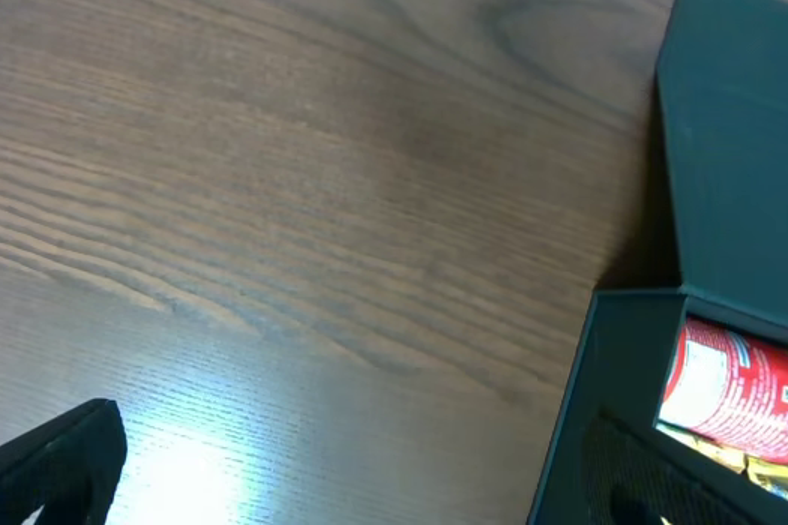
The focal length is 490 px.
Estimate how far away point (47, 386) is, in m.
0.305
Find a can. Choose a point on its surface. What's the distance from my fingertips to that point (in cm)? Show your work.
Where the fingertips would meet: pixel (343, 428), depth ≈ 9.5 cm
Can: pixel (743, 396), depth ≈ 25.6 cm
Forward = object depth − fingertip depth = 25.6 − 9.5 = 16.1 cm
Right of the fingertips ≈ 21.0 cm
Down from the fingertips ≈ 4.1 cm
Distance = √(forward² + right² + down²) = √(16.1² + 21.0² + 4.1²) = 26.8 cm
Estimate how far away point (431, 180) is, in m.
0.326
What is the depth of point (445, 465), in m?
0.314
